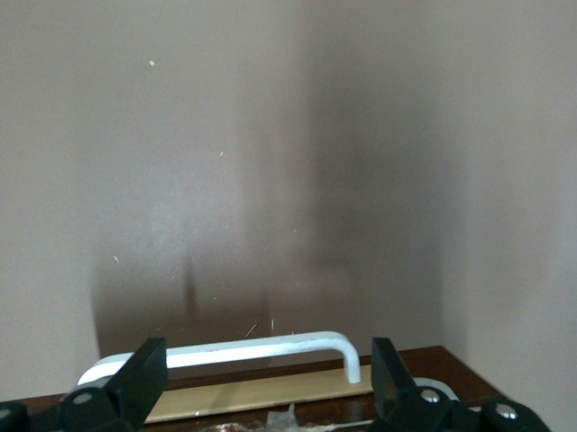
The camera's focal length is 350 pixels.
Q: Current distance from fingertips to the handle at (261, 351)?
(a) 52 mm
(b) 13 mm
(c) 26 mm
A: a
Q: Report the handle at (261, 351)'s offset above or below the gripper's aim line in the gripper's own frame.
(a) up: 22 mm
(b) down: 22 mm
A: b
